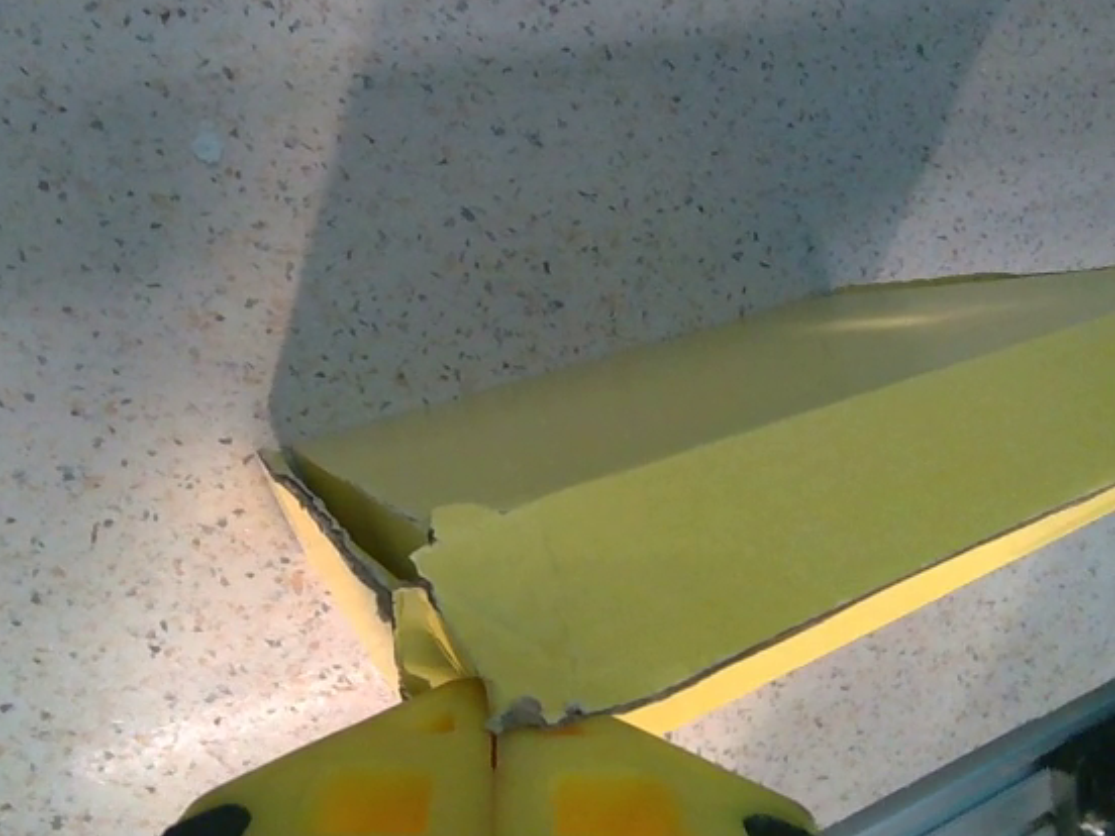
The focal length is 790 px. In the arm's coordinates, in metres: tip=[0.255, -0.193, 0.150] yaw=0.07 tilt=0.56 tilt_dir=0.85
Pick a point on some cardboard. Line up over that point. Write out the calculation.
Cardboard: pixel (639, 532)
Where the gripper would land: (308, 531)
Gap right in the image: about 0.024 m
Gap up in the image: about 0.019 m
Image right, in the arm's axes = (cos(yaw), sin(yaw)) = (cos(0.07), sin(0.07)) = (0.998, 0.070)
Image up, in the arm's axes = (-sin(yaw), cos(yaw)) = (-0.070, 0.998)
Move = gap right * image right + gap up * image up = 0.024 * (0.998, 0.070) + 0.019 * (-0.070, 0.998) = (0.023, 0.021) m
New position = tip + move = (0.255, -0.193) + (0.023, 0.021) = (0.278, -0.172) m
Length of the move = sqrt(0.023^2 + 0.021^2) = 0.031 m
Lined up before moving (within 0.02 m)? 0.031 >= 0.02, so no
